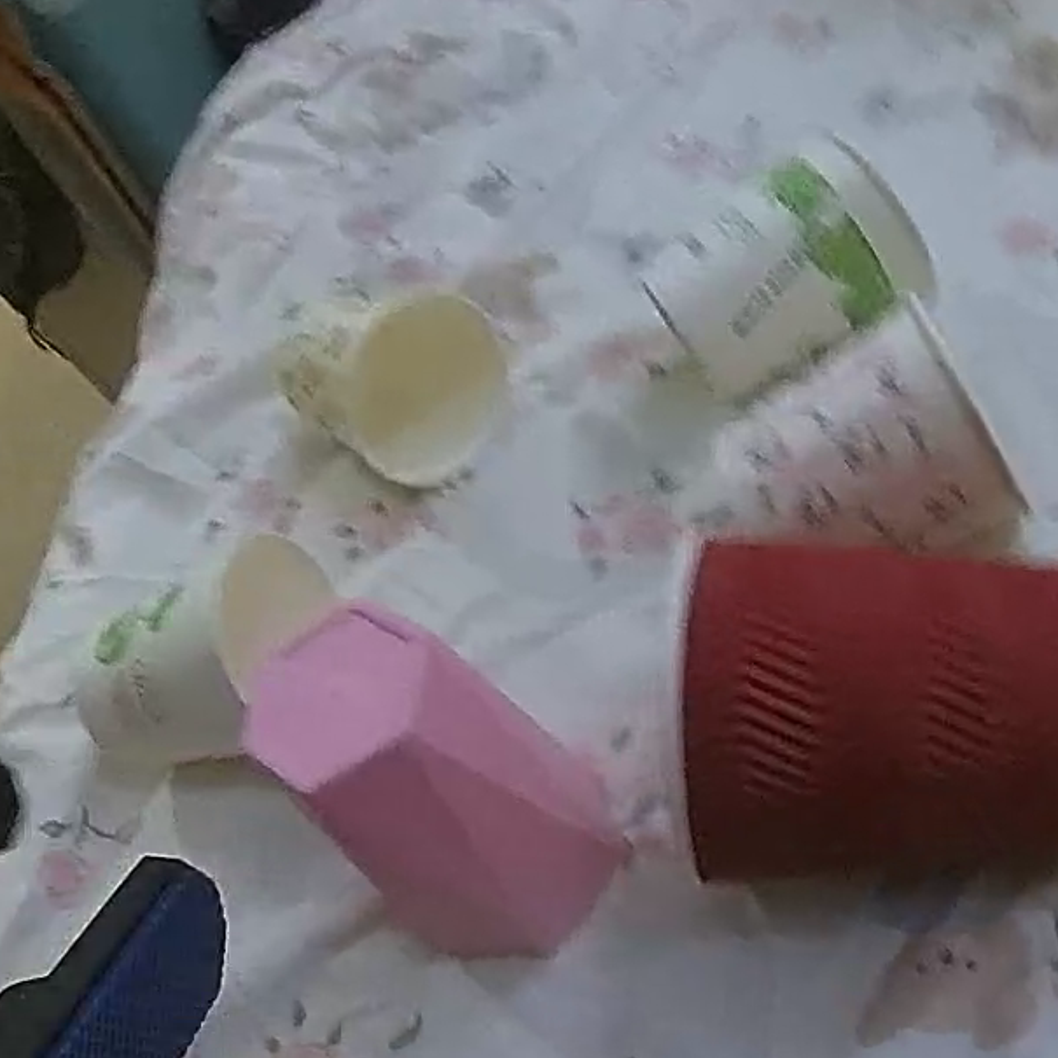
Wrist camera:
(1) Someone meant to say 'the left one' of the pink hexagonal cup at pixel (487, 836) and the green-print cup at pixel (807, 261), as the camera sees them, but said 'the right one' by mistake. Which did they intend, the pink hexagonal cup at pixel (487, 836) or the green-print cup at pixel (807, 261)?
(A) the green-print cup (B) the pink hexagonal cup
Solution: (B)
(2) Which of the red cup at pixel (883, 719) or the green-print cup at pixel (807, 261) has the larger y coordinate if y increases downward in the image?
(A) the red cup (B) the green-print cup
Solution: (A)
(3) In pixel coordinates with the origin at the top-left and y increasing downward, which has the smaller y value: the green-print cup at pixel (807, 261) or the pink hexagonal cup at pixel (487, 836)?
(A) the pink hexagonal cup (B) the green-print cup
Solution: (B)
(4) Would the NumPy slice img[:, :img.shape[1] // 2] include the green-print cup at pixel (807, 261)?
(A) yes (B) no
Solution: (B)
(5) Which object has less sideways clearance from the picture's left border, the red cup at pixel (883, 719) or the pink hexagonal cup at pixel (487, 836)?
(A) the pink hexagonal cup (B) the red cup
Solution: (A)
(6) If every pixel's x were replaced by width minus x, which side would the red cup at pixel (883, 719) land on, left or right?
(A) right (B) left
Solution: (B)
